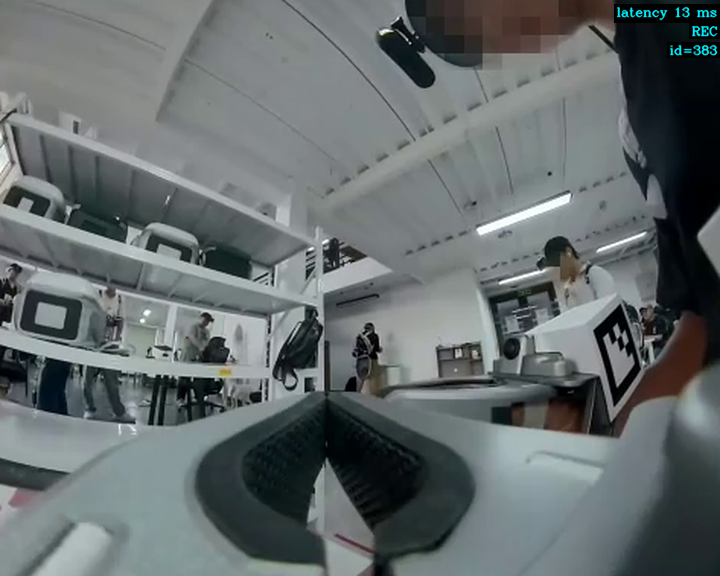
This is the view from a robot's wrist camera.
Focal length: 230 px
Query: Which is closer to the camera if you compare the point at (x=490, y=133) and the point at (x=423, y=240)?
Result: point at (x=490, y=133)
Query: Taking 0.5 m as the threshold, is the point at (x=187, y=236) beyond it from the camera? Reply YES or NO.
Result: YES
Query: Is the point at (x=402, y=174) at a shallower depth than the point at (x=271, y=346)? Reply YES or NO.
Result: NO
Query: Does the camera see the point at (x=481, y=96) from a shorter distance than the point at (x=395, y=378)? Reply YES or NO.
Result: YES
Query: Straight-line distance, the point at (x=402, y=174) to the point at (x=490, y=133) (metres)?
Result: 1.05
